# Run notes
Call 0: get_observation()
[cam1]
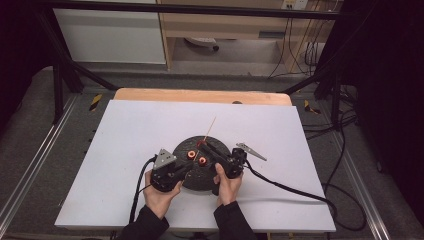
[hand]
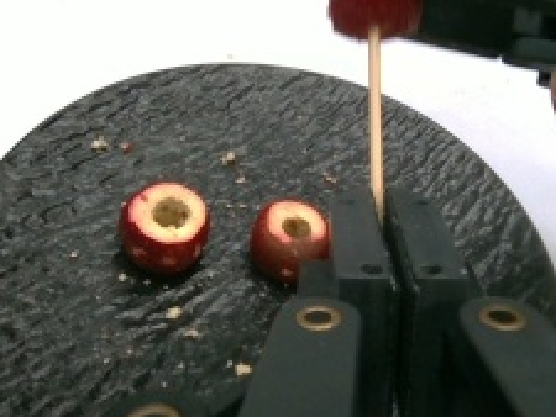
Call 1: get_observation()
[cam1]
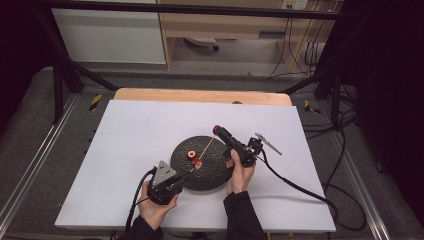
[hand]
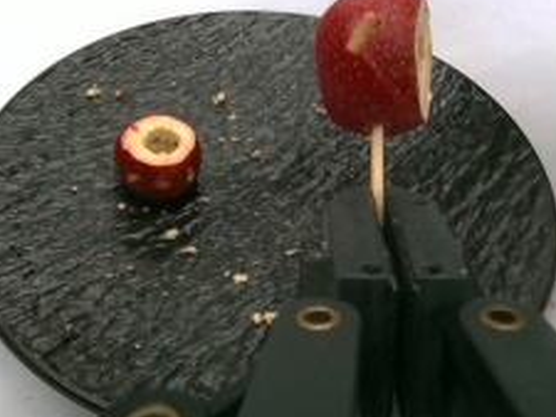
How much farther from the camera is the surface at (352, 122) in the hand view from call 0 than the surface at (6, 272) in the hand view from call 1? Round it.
9 cm
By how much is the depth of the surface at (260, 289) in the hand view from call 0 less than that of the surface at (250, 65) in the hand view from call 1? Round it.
6 cm
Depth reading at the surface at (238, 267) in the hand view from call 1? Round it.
~18 cm
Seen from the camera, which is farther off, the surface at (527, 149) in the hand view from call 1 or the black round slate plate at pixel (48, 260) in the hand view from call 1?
the surface at (527, 149) in the hand view from call 1
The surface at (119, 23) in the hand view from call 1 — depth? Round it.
~29 cm
